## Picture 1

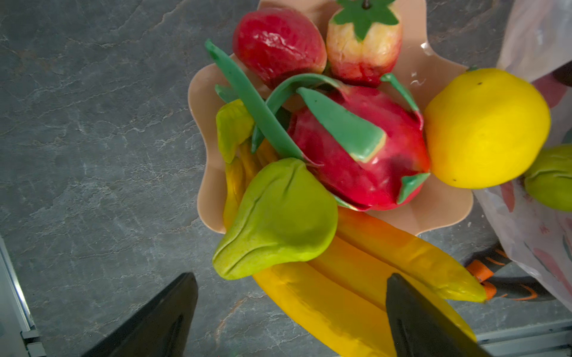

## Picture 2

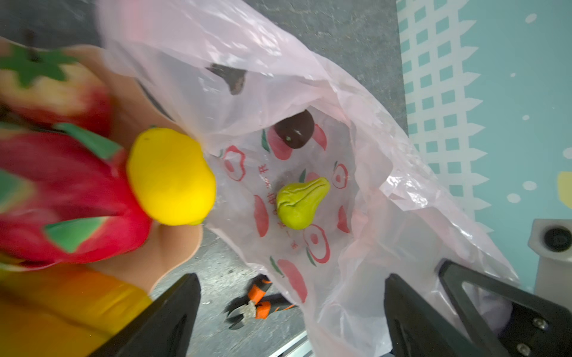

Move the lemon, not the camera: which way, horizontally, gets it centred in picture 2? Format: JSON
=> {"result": "right"}
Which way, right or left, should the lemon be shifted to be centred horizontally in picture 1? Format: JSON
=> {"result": "left"}
